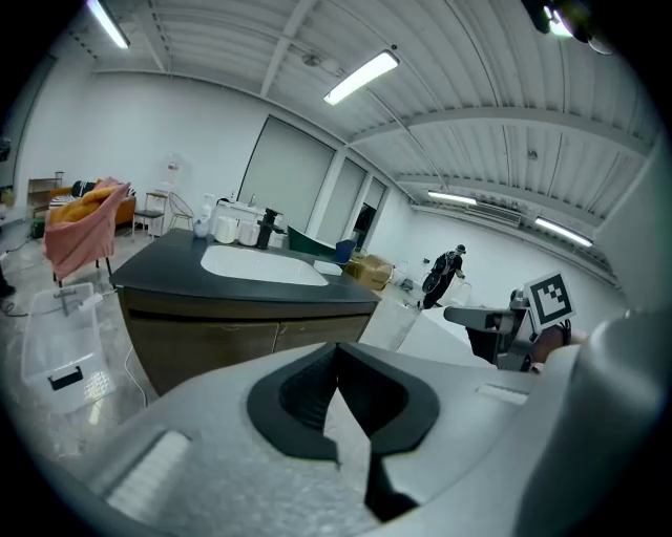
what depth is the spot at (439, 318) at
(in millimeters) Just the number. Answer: 1286
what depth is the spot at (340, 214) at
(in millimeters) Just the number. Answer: 3840
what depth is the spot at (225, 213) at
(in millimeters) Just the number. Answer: 2027
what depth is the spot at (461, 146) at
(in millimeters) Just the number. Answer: 1718
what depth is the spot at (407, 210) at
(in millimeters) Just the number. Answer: 4744
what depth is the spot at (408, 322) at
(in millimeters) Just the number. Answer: 2378
